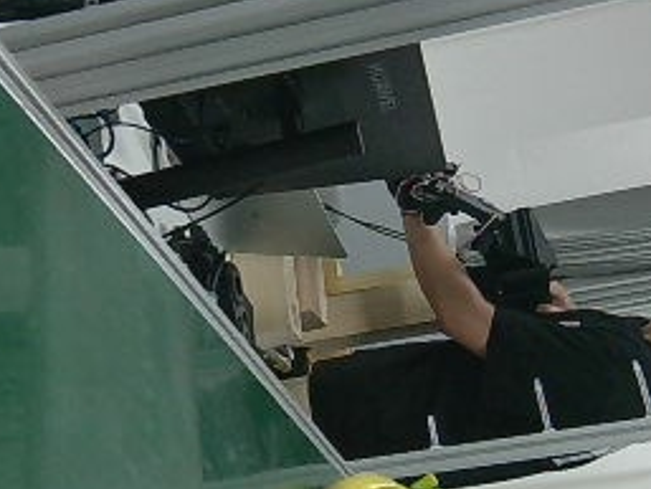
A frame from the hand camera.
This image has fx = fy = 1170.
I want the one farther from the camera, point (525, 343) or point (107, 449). Point (525, 343) is the more distant one.
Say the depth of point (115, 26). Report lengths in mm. Its depth is about 678 millimetres.
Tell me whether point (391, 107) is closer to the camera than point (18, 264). Nope.
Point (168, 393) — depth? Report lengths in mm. Estimated at 631 millimetres.
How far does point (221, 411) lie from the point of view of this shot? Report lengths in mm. Roughly 737 millimetres.
